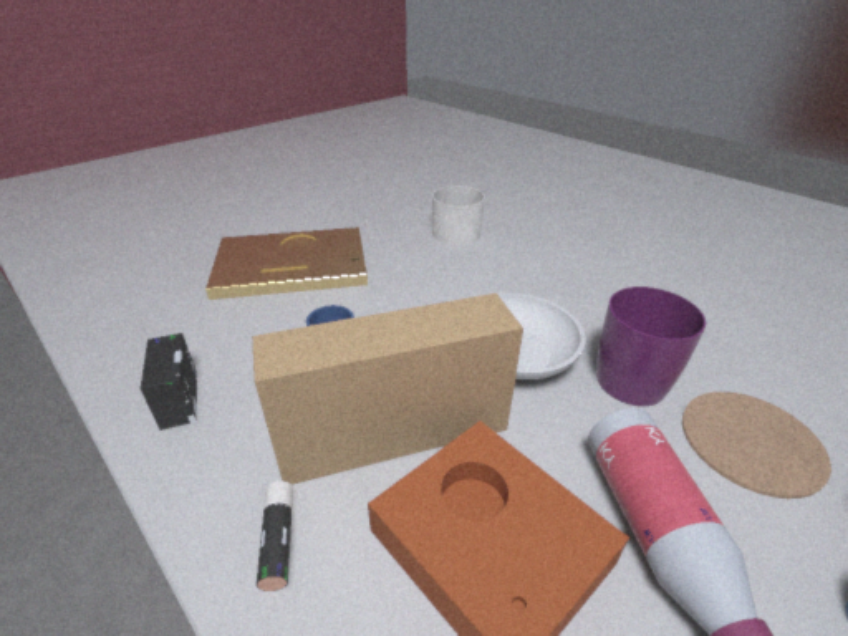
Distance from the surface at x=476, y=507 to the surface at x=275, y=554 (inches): 5.1
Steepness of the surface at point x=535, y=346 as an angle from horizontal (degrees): 1
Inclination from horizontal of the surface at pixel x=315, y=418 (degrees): 90
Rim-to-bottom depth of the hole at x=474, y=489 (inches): 0.8
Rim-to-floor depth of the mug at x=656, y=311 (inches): 2.7
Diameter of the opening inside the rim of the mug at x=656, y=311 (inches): 2.8
